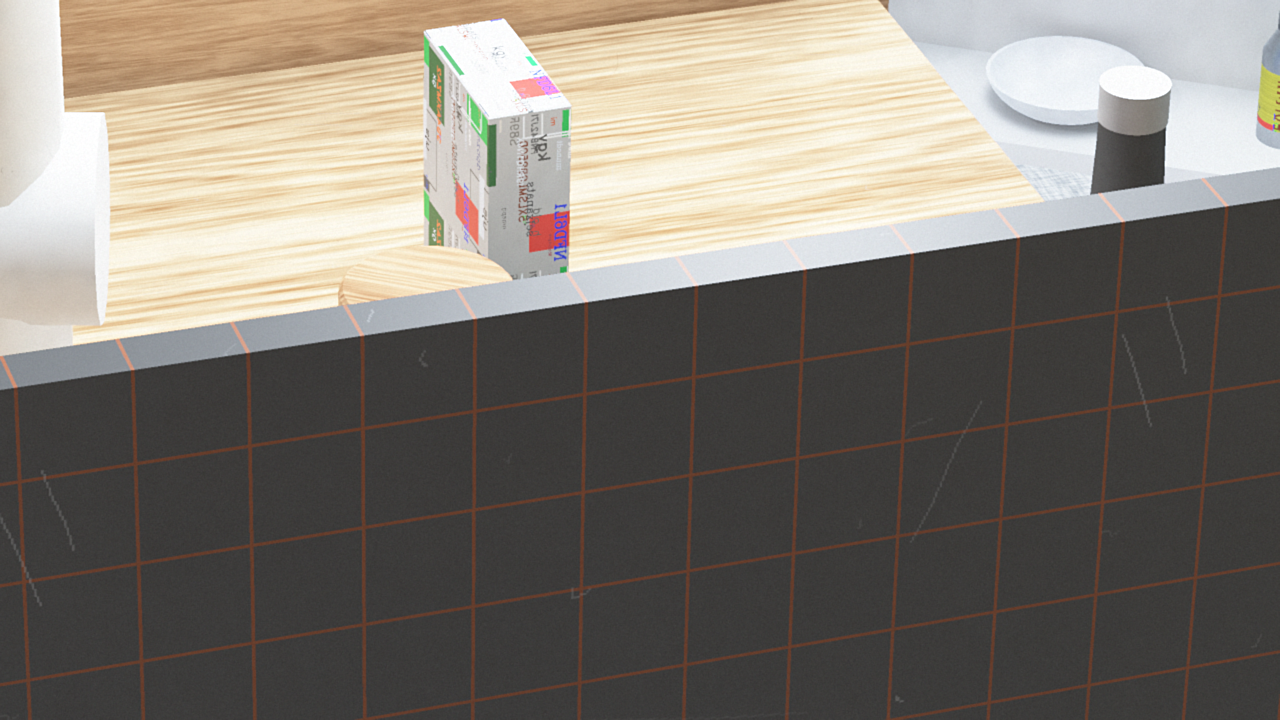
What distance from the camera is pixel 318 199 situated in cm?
280.5

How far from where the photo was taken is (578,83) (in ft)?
9.59

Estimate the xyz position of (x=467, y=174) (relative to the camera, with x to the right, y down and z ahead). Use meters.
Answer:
(-0.081, -0.087, 2.561)

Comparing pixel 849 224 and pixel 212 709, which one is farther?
pixel 849 224

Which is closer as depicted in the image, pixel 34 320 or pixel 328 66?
pixel 34 320

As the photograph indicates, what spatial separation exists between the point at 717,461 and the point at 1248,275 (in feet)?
0.62

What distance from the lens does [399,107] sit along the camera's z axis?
2.90m

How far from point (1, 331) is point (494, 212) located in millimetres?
254

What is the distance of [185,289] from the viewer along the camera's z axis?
2.72m

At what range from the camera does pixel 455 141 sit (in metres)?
2.57

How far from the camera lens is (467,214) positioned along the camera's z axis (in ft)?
8.44

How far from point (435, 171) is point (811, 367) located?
0.86 m

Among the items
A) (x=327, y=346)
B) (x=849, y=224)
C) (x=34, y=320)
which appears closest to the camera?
(x=327, y=346)

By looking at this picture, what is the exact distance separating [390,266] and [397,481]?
0.76 meters

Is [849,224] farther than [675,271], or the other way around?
[849,224]

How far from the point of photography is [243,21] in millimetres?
2907

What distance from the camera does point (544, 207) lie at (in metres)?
2.55

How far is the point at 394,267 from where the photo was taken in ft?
8.18

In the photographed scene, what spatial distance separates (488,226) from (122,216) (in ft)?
1.02

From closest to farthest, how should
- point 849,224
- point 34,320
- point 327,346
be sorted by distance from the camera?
point 327,346 < point 34,320 < point 849,224

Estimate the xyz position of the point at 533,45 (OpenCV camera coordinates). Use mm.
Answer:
(-58, -170, 2960)

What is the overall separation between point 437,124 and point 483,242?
0.07 metres

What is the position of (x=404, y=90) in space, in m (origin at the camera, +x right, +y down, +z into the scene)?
(-0.125, -0.144, 2.911)
